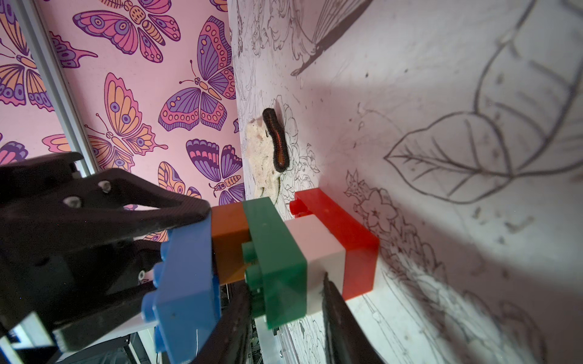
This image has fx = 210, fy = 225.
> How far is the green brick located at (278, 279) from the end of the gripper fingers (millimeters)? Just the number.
17
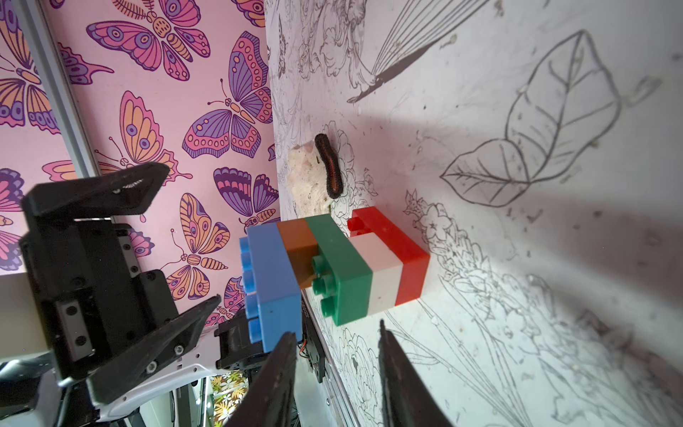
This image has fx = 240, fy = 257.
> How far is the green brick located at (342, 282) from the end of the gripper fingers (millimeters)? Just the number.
29
